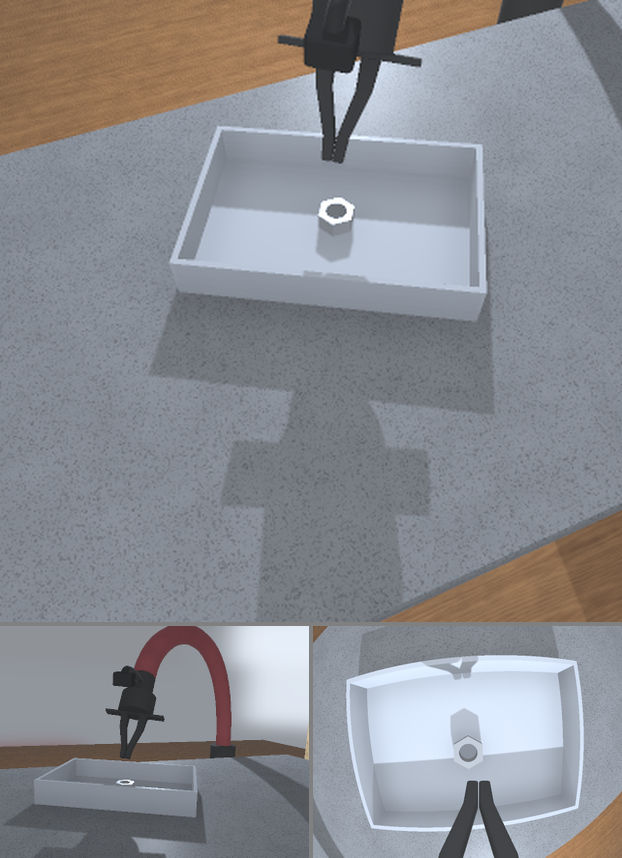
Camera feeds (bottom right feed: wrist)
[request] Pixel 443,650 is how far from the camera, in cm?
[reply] Looks like 18.9 cm.
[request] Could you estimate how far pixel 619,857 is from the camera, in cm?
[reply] It's about 107.1 cm away.
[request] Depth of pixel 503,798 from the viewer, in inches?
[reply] I'd estimate 8.2 in.
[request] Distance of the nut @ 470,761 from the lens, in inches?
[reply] Roughly 7.4 in from the viewpoint.
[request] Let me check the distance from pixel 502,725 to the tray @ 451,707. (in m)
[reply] Best guess: 0.065 m.
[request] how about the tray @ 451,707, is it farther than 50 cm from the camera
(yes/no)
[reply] No.
